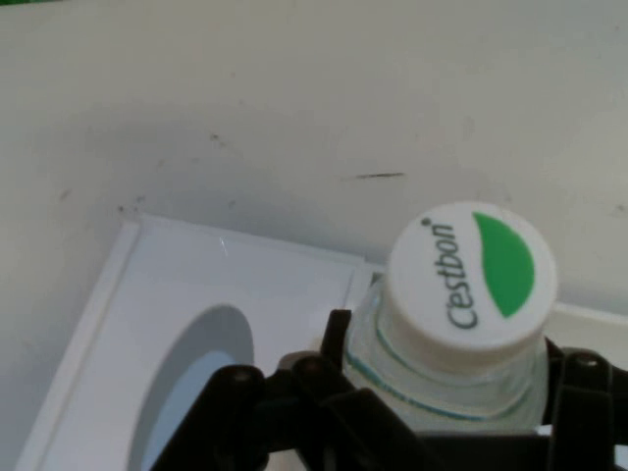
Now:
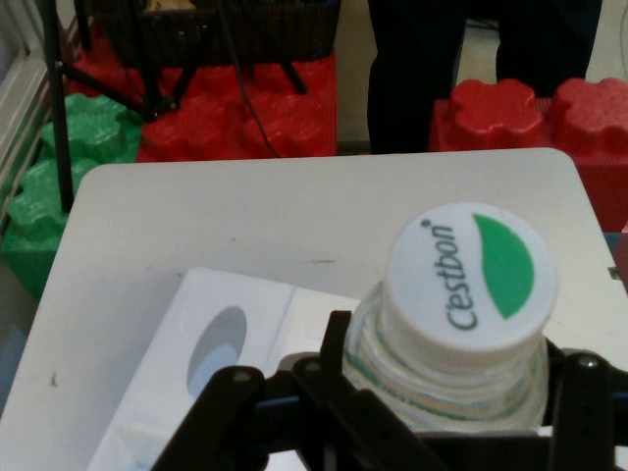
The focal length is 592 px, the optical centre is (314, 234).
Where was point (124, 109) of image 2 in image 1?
out of view
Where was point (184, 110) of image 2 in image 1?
out of view
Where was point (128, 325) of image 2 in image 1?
[29, 309]
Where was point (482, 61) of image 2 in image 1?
out of view
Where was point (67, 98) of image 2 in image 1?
out of view
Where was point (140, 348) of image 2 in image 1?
[53, 356]
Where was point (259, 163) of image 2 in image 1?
out of view
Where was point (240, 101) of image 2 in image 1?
out of view
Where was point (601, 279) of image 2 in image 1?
out of view
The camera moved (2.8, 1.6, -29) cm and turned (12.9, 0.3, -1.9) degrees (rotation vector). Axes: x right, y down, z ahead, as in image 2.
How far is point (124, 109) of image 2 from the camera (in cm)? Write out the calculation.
Match in image 1: out of view, so can't triangulate
Depth by eye: about 91.8 cm
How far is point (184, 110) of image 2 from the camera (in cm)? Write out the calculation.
Match in image 1: out of view, so can't triangulate
Depth by eye: about 89.8 cm
